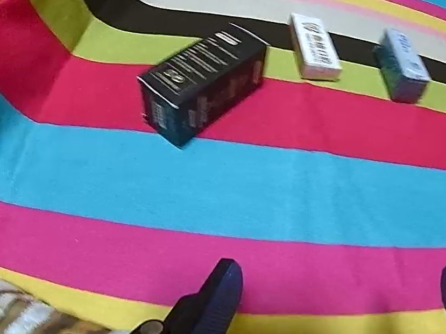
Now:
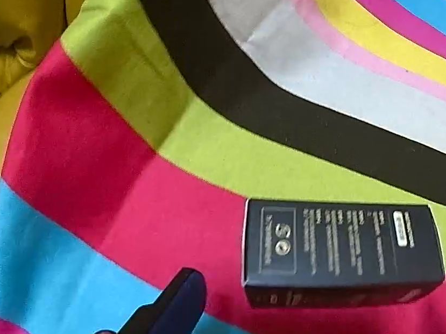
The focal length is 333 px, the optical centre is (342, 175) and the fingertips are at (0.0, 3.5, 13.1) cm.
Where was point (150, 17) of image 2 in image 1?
out of view
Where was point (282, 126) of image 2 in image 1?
[152, 25]
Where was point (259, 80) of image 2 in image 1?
[134, 2]
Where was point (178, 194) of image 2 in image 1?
[88, 74]
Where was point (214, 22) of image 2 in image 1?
out of view
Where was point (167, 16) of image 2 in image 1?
out of view
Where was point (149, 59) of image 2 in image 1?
out of view
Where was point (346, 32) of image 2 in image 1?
out of view
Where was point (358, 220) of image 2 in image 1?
[204, 46]
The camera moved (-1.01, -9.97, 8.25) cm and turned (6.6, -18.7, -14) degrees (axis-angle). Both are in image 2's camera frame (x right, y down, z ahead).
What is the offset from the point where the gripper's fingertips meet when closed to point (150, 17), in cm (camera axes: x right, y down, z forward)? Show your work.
Match in image 1: out of view, so can't triangulate
Estimated depth ~ 13.7 cm
Right of the camera ~ -9.9 cm
Down from the camera ~ -8.2 cm
Offset = (right, down, depth) - fingertips = (-9.9, -8.2, 13.7) - (0.0, 3.5, 13.1) = (-9.9, -11.7, 0.6) cm
If I closed now, would that point be between the fingertips? no
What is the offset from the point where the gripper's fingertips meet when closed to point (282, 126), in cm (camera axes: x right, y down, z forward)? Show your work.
Match in image 1: (152, 25)
Lens distortion: too large to triangulate
Estimated depth ~ 20.9 cm
Right of the camera = (x - centre x) * depth / focal length = (282 - 342) * 20.9 / 333 = -3.8 cm
Down from the camera = (y - centre y) * depth / focal length = (126 - 175) * 20.9 / 333 = -3.1 cm
Offset = (right, down, depth) - fingertips = (-3.8, -3.1, 20.9) - (0.0, 3.5, 13.1) = (-3.8, -6.6, 7.8) cm
If I closed now, would that point be between the fingertips? no
